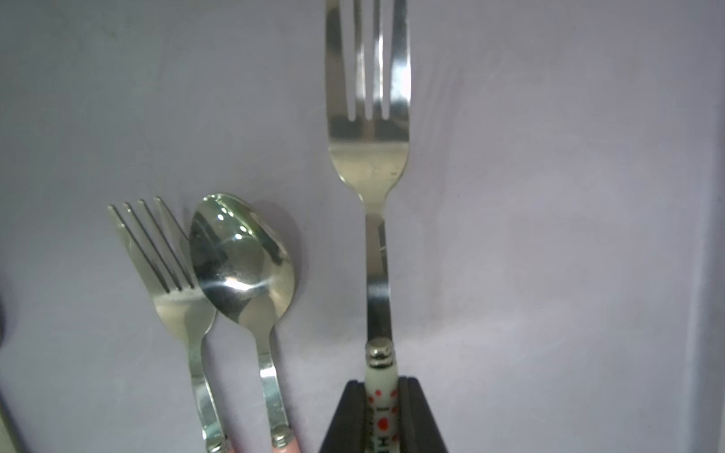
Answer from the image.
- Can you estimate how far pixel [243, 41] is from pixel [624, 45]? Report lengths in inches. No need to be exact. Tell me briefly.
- Straight-line distance, pixel [624, 45] to pixel [243, 41]: 5 inches.
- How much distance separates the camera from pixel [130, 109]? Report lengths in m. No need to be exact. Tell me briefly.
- Pixel [130, 109] lies at roughly 0.11 meters from the camera.
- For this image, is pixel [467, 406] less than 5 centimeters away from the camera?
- No.
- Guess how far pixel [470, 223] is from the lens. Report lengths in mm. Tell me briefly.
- The distance between the lens and pixel [470, 223] is 119 millimeters.
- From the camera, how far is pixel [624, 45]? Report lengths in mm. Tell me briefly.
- Along the camera's viewing axis, pixel [624, 45] is 106 millimeters out.
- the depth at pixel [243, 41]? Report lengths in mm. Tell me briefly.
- The estimated depth of pixel [243, 41] from the camera is 108 millimeters.
